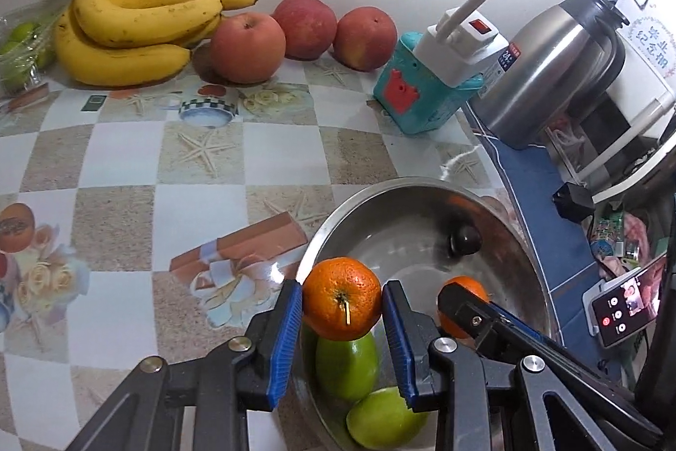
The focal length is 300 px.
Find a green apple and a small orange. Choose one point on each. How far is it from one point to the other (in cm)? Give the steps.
Green apple: pixel (348, 366), depth ~ 14.5 cm
Small orange: pixel (342, 293), depth ~ 11.7 cm
Difference across the image ~ 5.1 cm
Depth difference = 14.5 - 11.7 = 2.8 cm
Distance = sqrt(difference across the image**2 + depth difference**2) = sqrt(5.1**2 + 2.8**2) = 5.8 cm
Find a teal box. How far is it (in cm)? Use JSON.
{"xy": [416, 99], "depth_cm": 26.6}
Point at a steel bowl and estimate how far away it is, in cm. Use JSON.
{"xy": [397, 225], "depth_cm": 23.1}
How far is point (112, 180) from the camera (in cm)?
17.0
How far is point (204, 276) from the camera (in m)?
0.170
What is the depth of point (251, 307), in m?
0.173
